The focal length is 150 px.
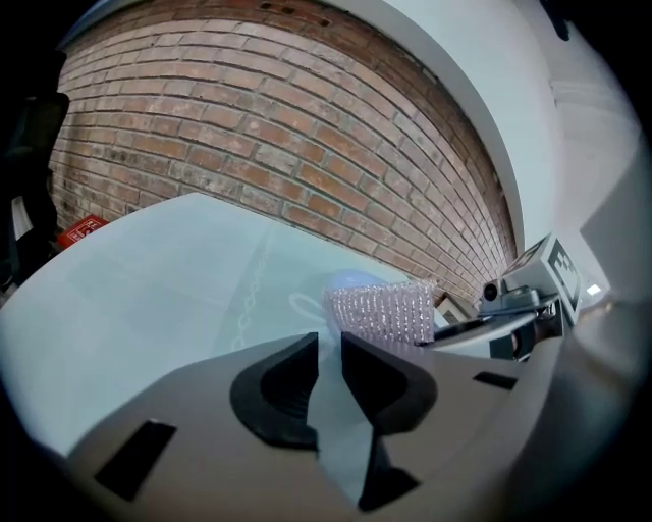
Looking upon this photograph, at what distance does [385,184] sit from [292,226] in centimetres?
31.9

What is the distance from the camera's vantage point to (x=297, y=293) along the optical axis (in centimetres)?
21.0

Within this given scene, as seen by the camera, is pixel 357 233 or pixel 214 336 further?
pixel 357 233

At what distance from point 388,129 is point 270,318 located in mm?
545

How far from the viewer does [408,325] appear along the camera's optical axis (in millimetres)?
100

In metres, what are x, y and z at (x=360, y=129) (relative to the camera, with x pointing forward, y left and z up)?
(0.346, -0.092, 0.360)

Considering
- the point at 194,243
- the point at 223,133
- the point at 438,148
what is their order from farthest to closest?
the point at 438,148 → the point at 223,133 → the point at 194,243

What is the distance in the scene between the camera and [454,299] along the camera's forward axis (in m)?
0.795

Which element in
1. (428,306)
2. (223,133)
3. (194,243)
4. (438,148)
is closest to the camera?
(428,306)

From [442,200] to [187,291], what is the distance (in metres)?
0.763

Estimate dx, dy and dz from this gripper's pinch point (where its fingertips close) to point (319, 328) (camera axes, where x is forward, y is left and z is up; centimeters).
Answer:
(6.3, 1.7, -2.9)

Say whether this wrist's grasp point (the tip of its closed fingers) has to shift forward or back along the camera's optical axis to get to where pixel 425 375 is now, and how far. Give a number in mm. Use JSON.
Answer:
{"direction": "back", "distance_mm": 68}

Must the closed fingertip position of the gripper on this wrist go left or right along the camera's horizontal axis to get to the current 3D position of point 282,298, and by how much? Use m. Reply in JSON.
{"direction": "left", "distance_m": 0.064}

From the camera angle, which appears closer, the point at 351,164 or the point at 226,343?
the point at 226,343

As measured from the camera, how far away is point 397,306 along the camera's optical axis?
0.104 meters

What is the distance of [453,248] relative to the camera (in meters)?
0.652

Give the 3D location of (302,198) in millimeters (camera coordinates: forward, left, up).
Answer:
(415, 70, 175)

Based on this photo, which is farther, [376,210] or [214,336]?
[376,210]

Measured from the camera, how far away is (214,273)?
6.33 inches

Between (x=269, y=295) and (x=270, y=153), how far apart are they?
0.364 metres

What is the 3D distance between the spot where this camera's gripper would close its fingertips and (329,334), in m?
0.072

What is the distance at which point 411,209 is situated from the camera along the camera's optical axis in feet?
1.638

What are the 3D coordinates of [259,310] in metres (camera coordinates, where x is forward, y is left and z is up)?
(0.155, 0.074, -0.055)

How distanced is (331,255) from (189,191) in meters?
0.445

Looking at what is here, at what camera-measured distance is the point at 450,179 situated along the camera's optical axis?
0.466m

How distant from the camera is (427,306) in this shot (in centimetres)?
10.0

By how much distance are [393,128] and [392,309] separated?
1.695 ft
